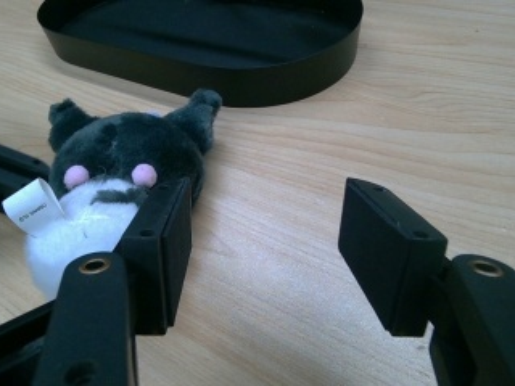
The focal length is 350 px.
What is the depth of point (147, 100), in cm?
25.6
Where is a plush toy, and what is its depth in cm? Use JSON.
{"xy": [126, 151], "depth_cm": 15.2}
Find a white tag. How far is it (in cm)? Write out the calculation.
Pixel: (32, 209)
Endpoints: (21, 188), (43, 227)
Apparent size = √((43 - 21)² + (227 - 188)²) = 45 px
Actual size ≈ 1.8 cm
Distance from the camera = focal length · actual size / apparent size = 350 · 1.8 / 45 = 14.0 cm
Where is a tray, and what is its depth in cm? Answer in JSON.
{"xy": [264, 52], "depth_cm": 27.7}
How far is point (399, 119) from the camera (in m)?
0.21
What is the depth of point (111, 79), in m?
0.28
